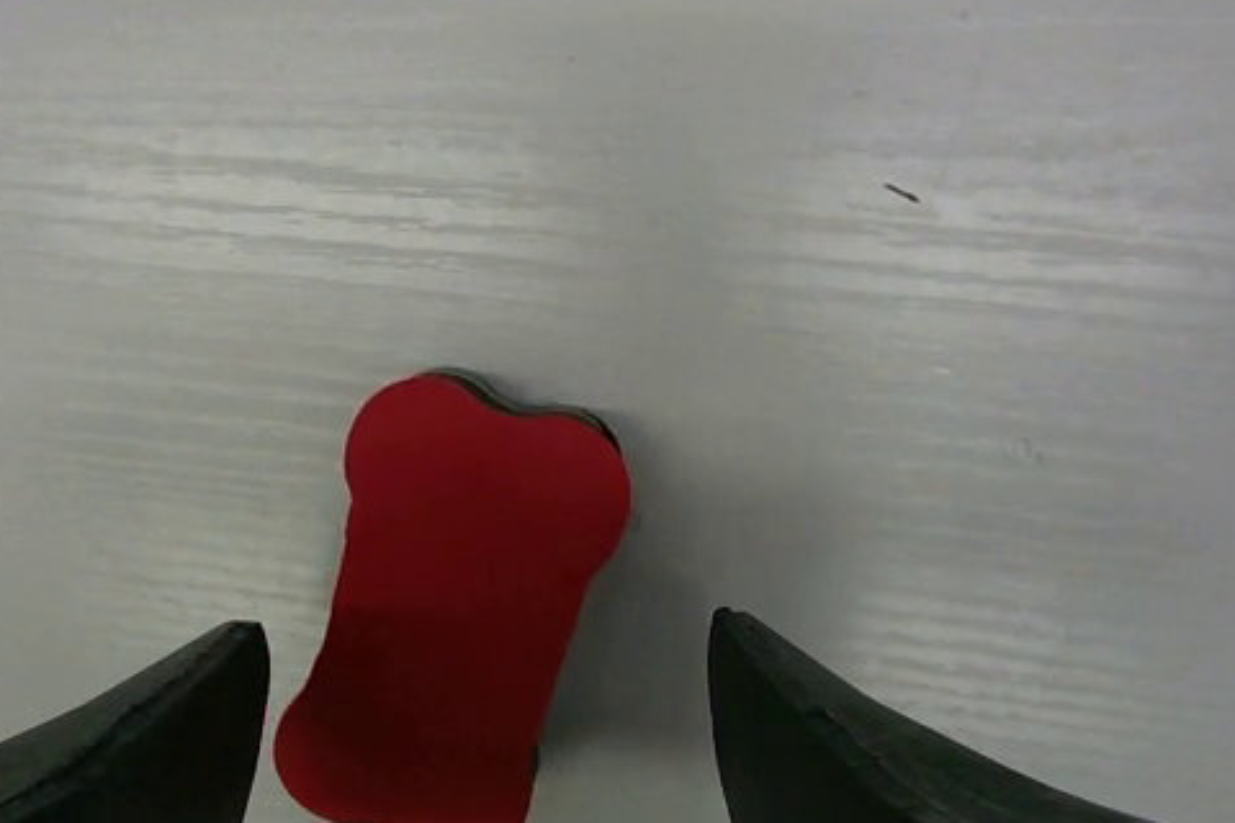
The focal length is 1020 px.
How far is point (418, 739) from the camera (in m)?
0.154
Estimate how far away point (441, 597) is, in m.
0.149
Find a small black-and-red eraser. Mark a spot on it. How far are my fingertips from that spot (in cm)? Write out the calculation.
Where the fingertips would meet: at (486, 638), depth ≈ 14.9 cm
Small black-and-red eraser: at (492, 505), depth ≈ 14.6 cm
Forward = object depth - fingertip depth = 14.6 - 14.9 = -0.3 cm
Right of the fingertips ≈ 0.1 cm
Down from the fingertips ≈ -1.9 cm
Total distance = √(forward² + right² + down²) = √((-0.3)² + 0.1² + (-1.9)²) = 1.9 cm
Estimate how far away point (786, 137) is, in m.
0.144
